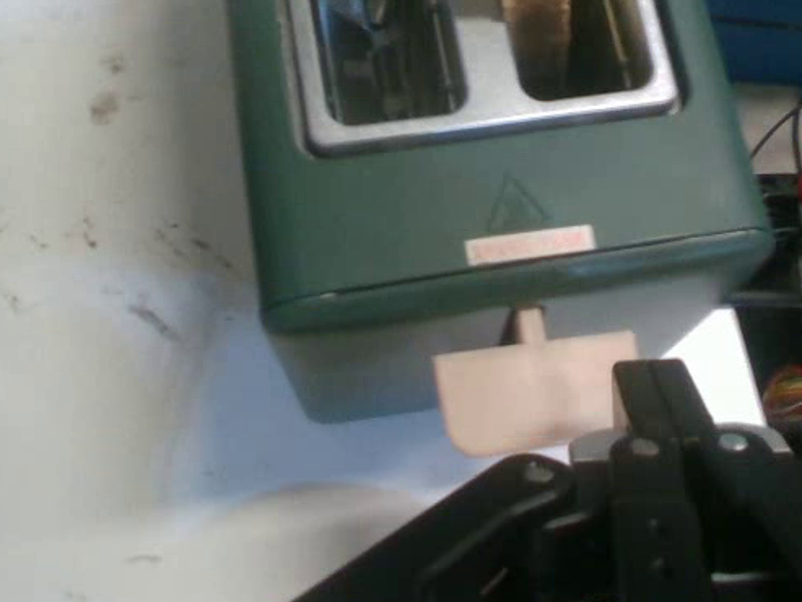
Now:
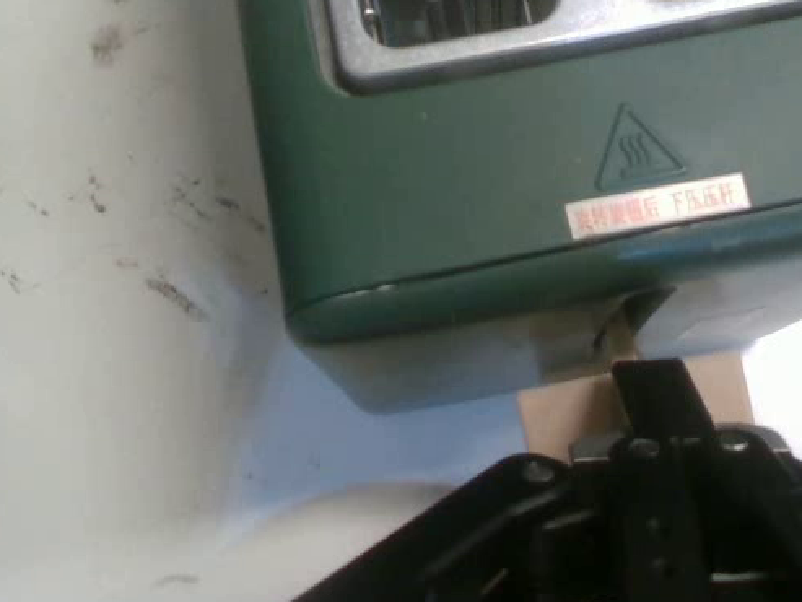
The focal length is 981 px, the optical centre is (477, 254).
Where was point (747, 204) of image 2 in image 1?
[593, 246]
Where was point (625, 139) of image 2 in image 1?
[509, 197]
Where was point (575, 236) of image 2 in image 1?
[471, 263]
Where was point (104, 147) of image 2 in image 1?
[97, 193]
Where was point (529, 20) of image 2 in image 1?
[449, 110]
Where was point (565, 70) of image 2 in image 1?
[470, 147]
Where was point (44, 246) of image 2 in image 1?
[41, 274]
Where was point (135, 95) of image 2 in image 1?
[126, 151]
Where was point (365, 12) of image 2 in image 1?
[328, 99]
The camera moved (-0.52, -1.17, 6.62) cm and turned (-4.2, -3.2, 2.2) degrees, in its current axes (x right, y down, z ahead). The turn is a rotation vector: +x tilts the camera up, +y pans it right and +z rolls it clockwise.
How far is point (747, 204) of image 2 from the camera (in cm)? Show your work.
In image 1: (593, 246)
Lens distortion: small
With the camera's turn undone = (593, 246) rotated by (4.2, 3.2, -2.2) degrees = (648, 168)
Shift in x = 648 - 747 = -99 px
Pixels from centre = 648 - 477 = 171 px
Depth = (focal length * move right - pixels from centre * move ahead) / shift = (981 * (-0.52) - 171 * 6.62) / (-99) = (-510.12 - 1132.02) / (-99) = -1642.14 / (-99) = 16.6 cm
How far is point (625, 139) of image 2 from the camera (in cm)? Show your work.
In image 1: (509, 197)
Lens distortion: small
With the camera's turn undone = (509, 197) rotated by (4.2, 3.2, -2.2) degrees = (561, 122)
Shift in x = 561 - 625 = -64 px
Pixels from centre = 561 - 477 = 84 px
Depth = (focal length * move right - pixels from centre * move ahead) / shift = (981 * (-0.52) - 84 * 6.62) / (-64) = (-510.12 - 556.08) / (-64) = -1066.2 / (-64) = 16.7 cm
